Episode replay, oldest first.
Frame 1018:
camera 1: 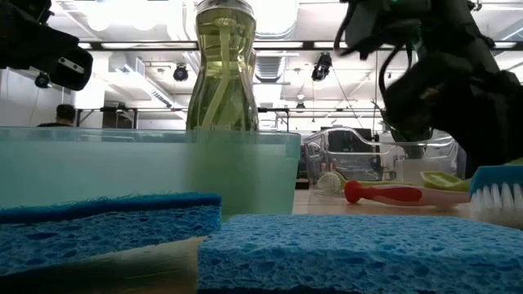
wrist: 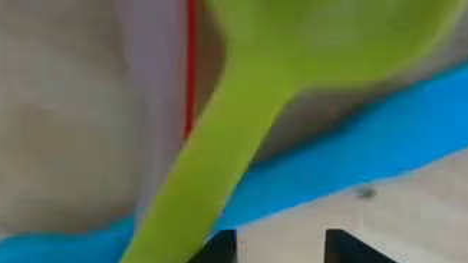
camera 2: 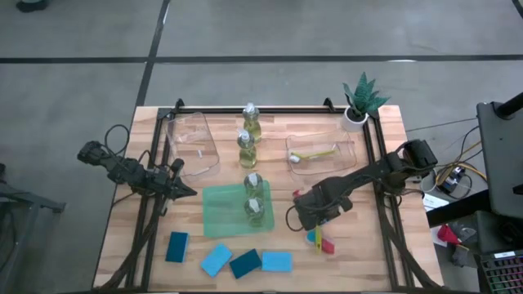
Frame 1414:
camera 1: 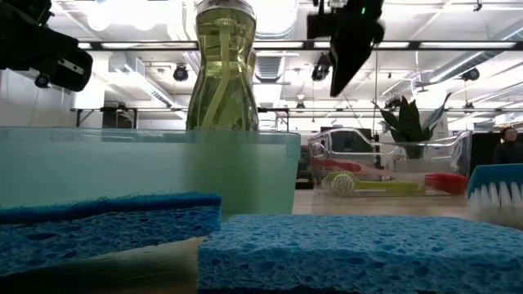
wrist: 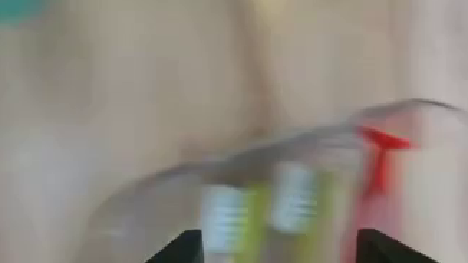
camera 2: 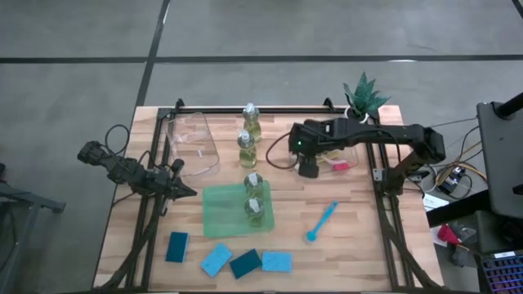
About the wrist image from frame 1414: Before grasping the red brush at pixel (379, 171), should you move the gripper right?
Yes

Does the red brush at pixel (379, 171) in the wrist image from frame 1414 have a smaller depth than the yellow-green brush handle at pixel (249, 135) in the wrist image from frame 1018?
No

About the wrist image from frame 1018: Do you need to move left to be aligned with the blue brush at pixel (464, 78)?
No

